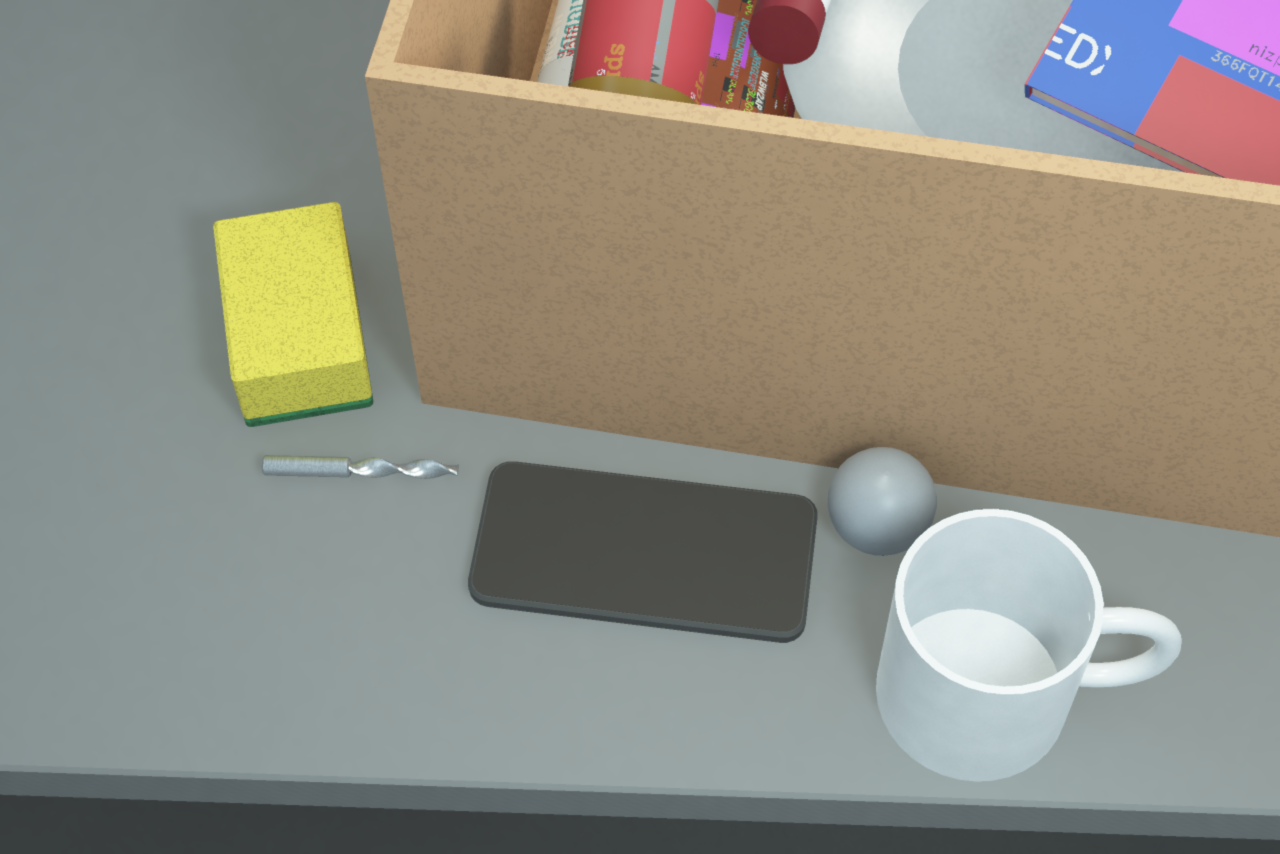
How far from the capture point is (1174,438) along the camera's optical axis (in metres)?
0.868

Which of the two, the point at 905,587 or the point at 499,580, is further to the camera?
the point at 499,580

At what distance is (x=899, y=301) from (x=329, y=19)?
0.395 metres

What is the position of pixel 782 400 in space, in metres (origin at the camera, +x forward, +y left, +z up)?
(0.898, -0.060, 0.011)

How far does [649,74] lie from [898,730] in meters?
0.281

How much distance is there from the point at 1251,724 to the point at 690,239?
307mm

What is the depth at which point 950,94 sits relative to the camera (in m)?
0.957

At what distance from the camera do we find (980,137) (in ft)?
3.091

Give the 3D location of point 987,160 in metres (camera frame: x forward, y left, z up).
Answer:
(0.746, -0.122, 0.094)

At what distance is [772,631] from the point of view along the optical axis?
0.885m

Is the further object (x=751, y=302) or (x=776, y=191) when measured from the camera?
(x=751, y=302)

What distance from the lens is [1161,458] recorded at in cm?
88.2

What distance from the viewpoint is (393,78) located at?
2.520ft

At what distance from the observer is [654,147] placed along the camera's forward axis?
772 millimetres

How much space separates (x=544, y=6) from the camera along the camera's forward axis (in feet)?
3.476

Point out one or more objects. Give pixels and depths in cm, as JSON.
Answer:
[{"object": "mug", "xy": [1003, 633], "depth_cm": 88.8}]

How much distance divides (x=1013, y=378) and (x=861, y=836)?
1.020 m

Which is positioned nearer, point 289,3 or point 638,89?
point 638,89
